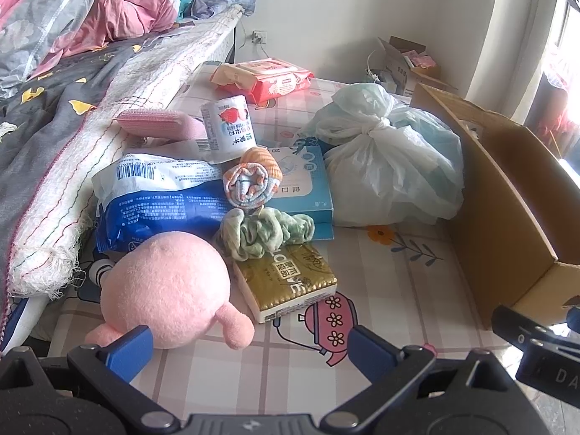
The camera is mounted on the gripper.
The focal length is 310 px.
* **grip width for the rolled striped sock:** 5.9 cm
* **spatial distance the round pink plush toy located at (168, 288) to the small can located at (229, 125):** 18.3 cm
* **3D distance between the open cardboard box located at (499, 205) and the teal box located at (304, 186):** 21.3 cm
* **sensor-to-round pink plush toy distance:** 18.6 cm
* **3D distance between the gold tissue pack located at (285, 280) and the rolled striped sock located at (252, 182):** 9.2 cm
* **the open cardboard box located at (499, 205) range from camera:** 24.1 cm
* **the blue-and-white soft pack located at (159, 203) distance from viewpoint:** 24.0 cm
